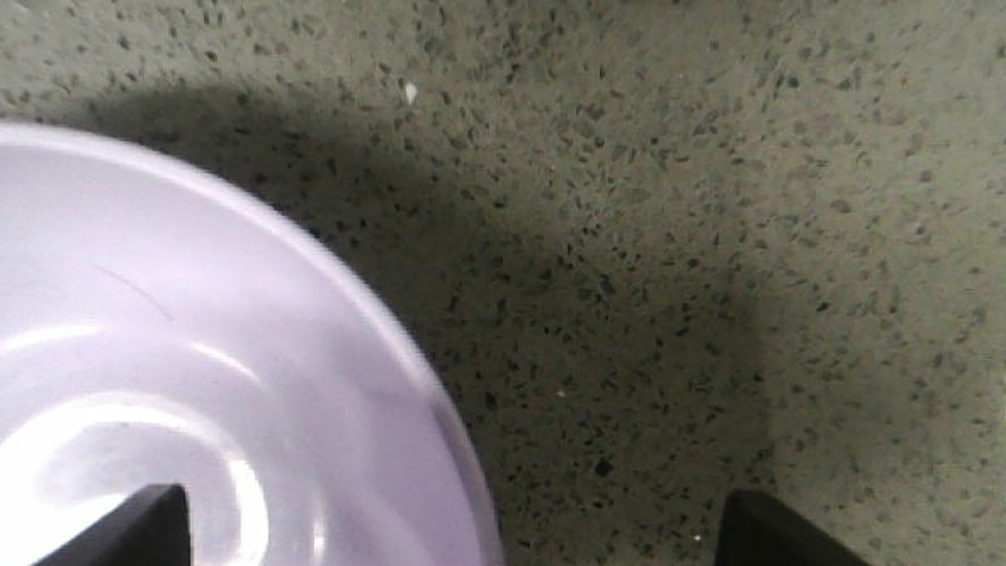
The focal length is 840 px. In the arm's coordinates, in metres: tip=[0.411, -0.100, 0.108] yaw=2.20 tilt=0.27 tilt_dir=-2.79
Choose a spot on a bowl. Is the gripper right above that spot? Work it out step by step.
Bowl: pixel (135, 327)
Going straight down, the gripper lands at: (461, 551)
Gap right in the image ≈ -0.054 m
Gap up in the image ≈ 0.027 m
Image right, in the arm's axes = (cos(yaw), sin(yaw)) = (cos(2.20), sin(2.20)) = (-0.589, 0.808)
Image up, in the arm's axes = (-sin(yaw), cos(yaw)) = (-0.808, -0.589)
Move = gap right * image right + gap up * image up = -0.054 * (-0.589, 0.808) + 0.027 * (-0.808, -0.589) = (0.010, -0.060) m
New position = tip + move = (0.411, -0.100) + (0.010, -0.060) = (0.421, -0.160) m
Distance to move = sqrt(0.010^2 + (-0.060)^2) = 0.061 m
Lined up (within 0.02 m)? 0.061 >= 0.02, so no
